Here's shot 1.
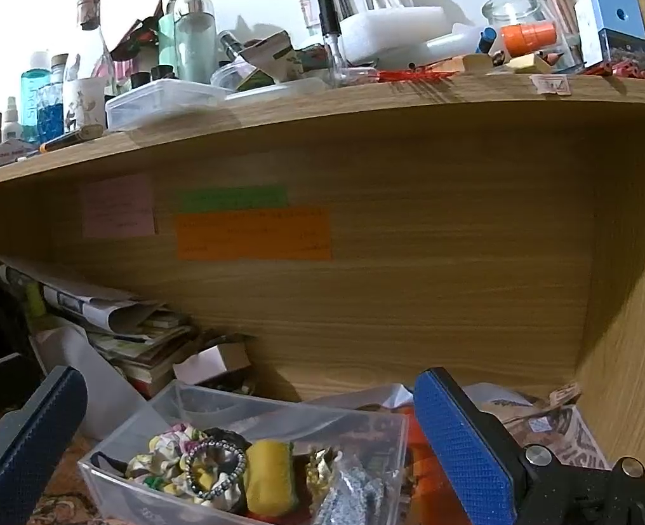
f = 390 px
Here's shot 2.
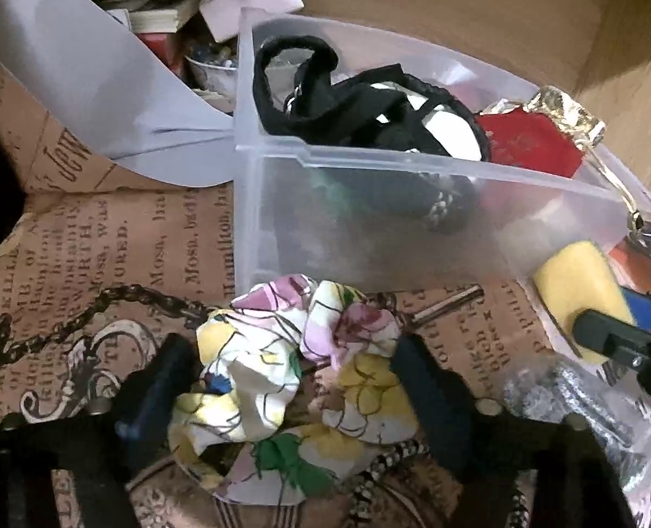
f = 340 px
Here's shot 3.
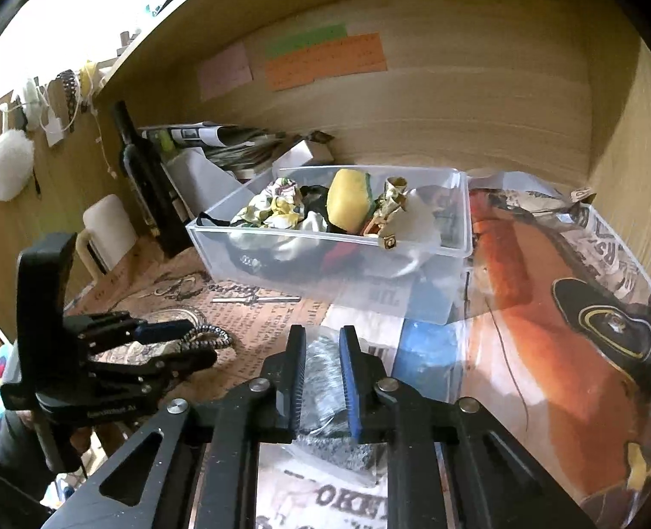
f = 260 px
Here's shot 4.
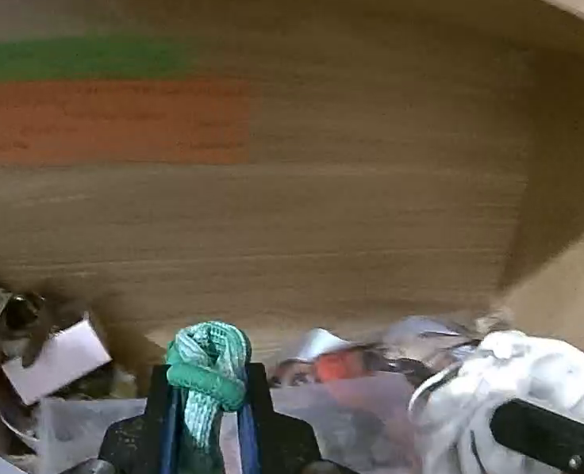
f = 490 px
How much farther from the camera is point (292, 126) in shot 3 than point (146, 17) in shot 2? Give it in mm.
269
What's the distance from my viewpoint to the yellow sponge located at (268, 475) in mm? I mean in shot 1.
259
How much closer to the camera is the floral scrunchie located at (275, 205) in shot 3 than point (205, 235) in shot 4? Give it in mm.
122
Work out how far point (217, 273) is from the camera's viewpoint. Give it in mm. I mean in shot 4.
390
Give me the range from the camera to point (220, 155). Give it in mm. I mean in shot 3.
361
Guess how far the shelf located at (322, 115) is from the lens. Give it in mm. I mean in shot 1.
204
